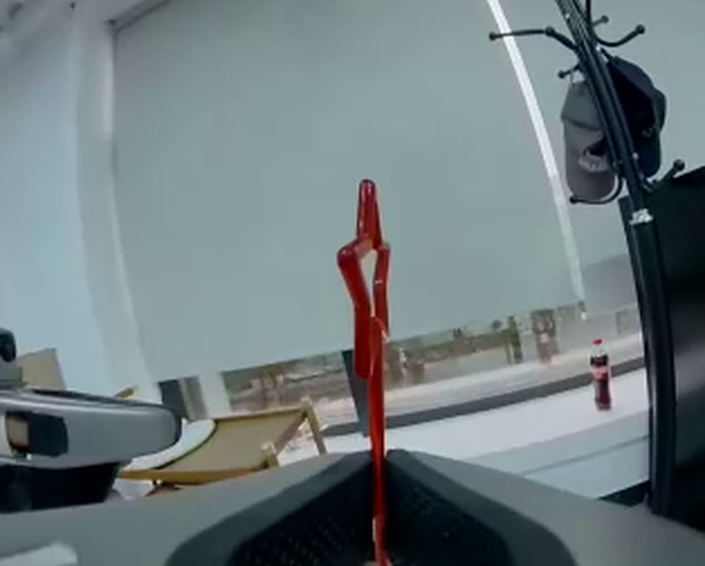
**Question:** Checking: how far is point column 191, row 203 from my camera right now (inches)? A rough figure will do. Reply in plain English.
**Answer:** Estimated at 51 inches.

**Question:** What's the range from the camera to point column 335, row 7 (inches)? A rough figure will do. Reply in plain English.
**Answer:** It's roughly 45 inches from the lens.

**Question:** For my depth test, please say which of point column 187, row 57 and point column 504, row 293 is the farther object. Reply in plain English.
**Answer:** Point column 187, row 57 lies farther out.

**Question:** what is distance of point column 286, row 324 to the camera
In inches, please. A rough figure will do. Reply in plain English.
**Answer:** 49 inches, roughly.

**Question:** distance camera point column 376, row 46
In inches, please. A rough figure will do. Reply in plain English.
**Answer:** About 44 inches from the camera.

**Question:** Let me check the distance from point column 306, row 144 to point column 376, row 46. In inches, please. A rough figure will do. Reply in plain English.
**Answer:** My estimate is 18 inches.

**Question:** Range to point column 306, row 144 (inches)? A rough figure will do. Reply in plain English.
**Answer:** Estimated at 47 inches.

